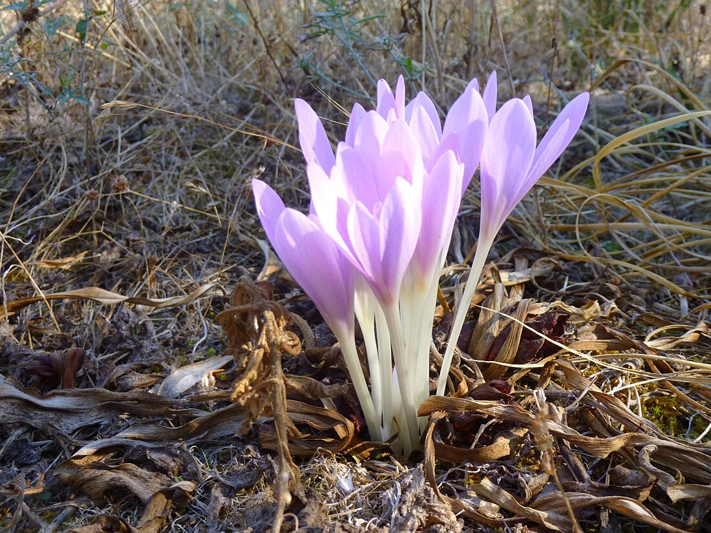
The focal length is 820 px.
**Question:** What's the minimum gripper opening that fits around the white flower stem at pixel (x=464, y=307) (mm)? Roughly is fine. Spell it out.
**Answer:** Five millimetres

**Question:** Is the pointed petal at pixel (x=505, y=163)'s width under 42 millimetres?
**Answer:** Yep

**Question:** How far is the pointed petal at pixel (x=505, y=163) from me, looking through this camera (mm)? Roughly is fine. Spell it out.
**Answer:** Three hundred eleven millimetres

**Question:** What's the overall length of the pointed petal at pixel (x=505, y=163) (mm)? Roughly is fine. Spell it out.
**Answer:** Fifty-two millimetres

